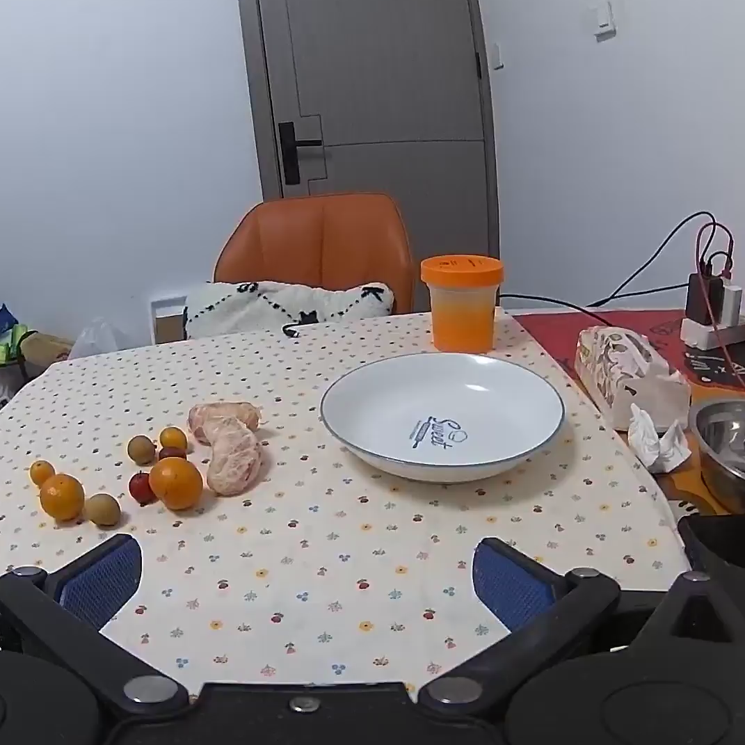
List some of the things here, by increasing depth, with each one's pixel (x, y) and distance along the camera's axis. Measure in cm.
1. small brown fruit: [101, 509]; 37.5 cm
2. orange fruit: [178, 483]; 37.8 cm
3. orange fruit: [62, 497]; 38.2 cm
4. tissue pack: [618, 367]; 40.6 cm
5. orange fruit: [40, 471]; 43.5 cm
6. small brown fruit: [141, 449]; 45.5 cm
7. white oval plate: [442, 417]; 46.3 cm
8. orange fruit: [170, 437]; 46.5 cm
9. orange plastic jar: [463, 289]; 55.9 cm
10. brown leather chair: [337, 241]; 112.9 cm

